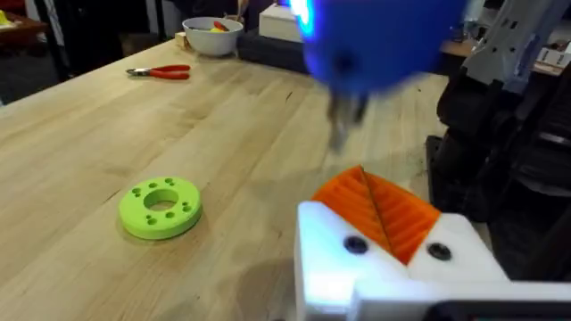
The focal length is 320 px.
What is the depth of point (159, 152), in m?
0.48
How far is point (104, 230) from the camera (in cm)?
35.5
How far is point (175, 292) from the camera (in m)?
0.30
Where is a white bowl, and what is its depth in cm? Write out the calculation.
Location: (212, 35)
Edge pixels: (186, 37), (238, 37)
Size in the image = 238 - 186 = 52 px
Physical size ~ 13.0 cm
Depth = focal length * physical size / size in the image = 320 * 13.0 / 52 = 80.0 cm
